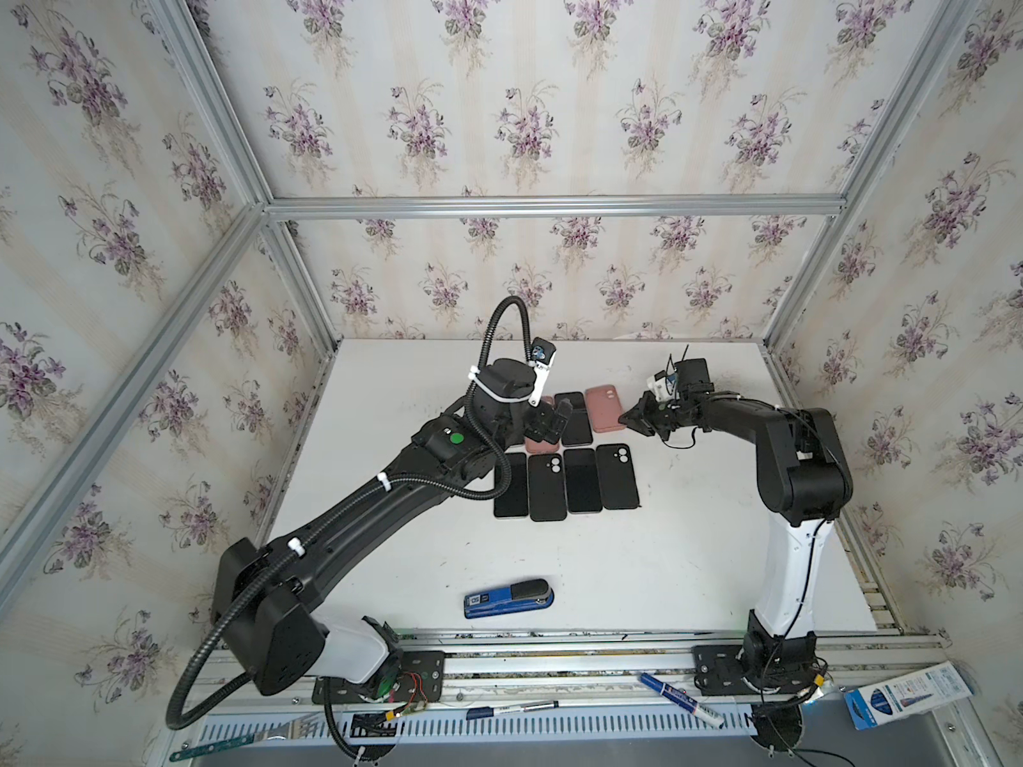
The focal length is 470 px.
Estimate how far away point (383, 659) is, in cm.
62.5
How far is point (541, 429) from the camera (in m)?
0.686
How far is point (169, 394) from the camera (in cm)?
74.0
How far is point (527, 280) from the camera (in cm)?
117.4
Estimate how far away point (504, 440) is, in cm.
58.7
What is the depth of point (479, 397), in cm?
56.1
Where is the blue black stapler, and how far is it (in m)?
(522, 594), 0.783 m
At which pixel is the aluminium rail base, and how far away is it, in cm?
(503, 661), 76.2 cm
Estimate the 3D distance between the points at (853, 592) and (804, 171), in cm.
82.6
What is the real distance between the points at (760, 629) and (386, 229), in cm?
105.5
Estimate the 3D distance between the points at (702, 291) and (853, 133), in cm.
42.9
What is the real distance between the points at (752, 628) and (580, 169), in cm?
89.1
